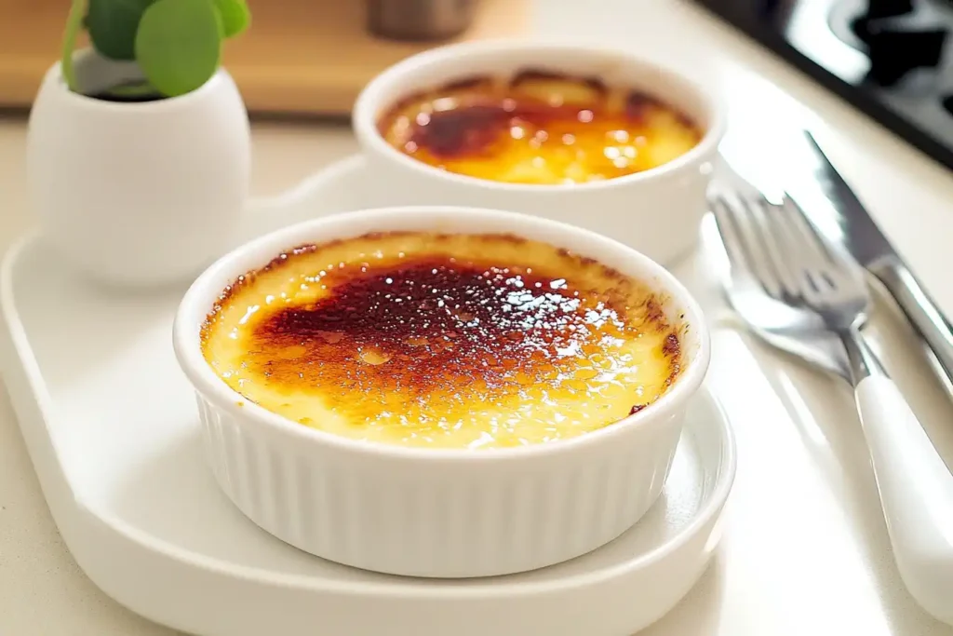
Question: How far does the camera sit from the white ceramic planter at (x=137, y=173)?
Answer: 0.407 meters

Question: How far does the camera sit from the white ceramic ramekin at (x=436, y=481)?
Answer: 0.327 meters

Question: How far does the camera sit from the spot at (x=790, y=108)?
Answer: 0.569 meters

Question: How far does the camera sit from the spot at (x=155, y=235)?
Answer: 0.416 meters

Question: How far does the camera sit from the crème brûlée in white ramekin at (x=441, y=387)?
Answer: 0.366 meters

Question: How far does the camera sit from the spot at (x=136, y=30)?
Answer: 0.407 meters

